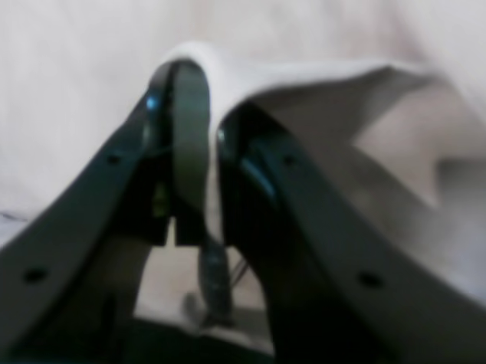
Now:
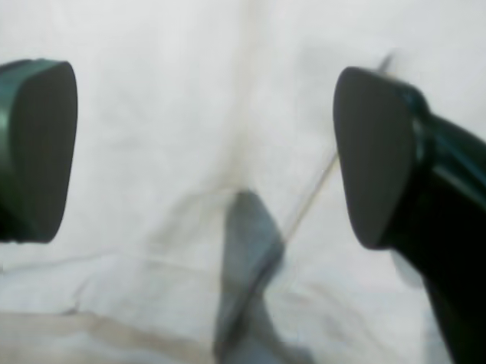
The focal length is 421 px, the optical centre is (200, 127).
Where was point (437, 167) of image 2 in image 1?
on the gripper
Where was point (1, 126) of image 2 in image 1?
moved
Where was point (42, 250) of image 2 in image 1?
[10, 64]
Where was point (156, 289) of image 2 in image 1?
[125, 77]
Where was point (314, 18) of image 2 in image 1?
out of view
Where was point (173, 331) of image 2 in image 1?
hidden
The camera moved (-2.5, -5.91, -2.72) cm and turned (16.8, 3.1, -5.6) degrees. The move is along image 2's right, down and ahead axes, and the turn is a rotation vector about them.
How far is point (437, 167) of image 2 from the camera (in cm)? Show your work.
In image 1: it moves with the camera, so can't triangulate
Estimated depth ≈ 6.8 cm
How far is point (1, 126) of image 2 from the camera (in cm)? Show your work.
In image 1: it moved, so can't triangulate
Estimated depth ≈ 7.2 cm
